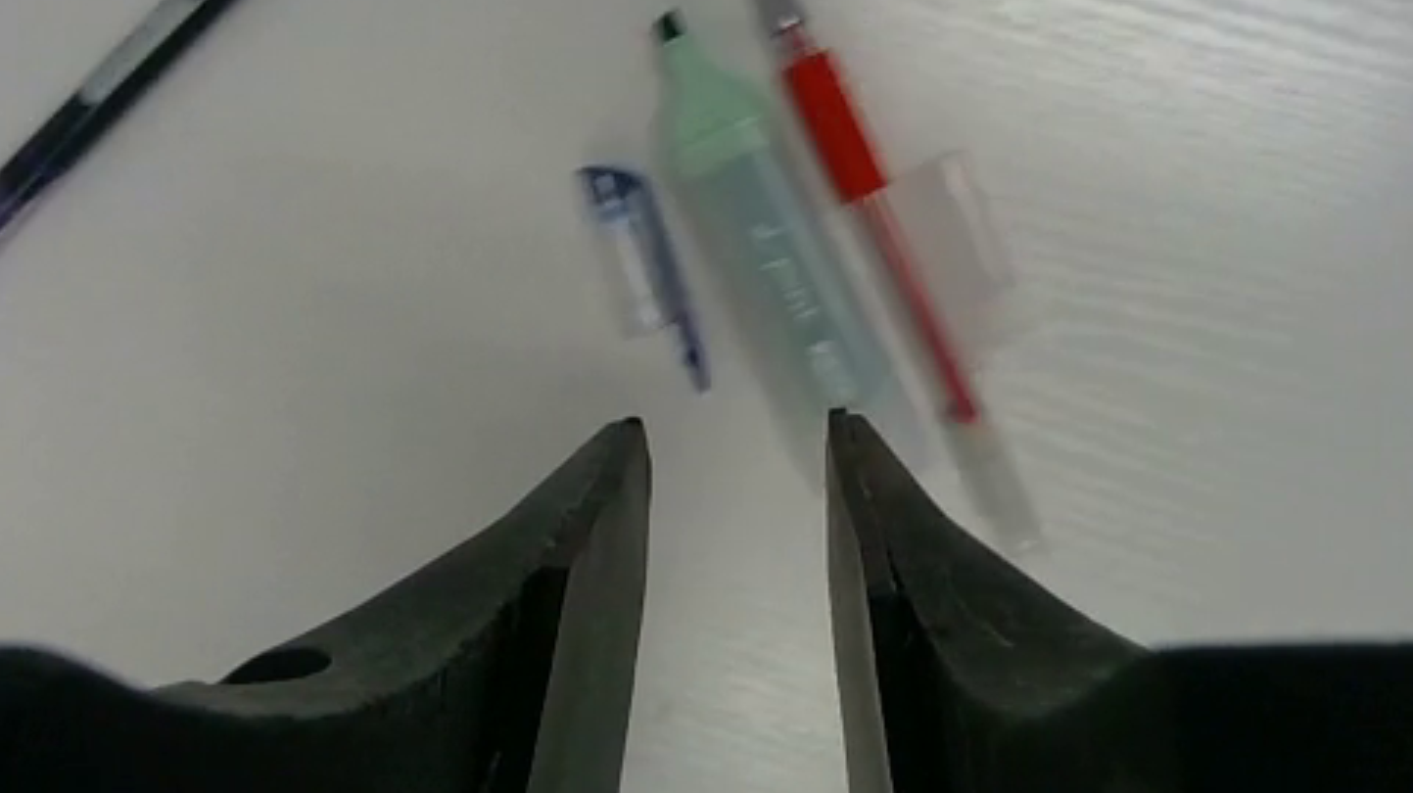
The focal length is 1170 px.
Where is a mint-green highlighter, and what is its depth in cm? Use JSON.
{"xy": [727, 163], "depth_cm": 23.1}
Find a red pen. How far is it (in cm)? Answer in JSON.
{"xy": [818, 89], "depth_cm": 22.7}
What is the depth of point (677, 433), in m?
0.24
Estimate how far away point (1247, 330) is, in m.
0.23
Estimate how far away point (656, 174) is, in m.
0.24
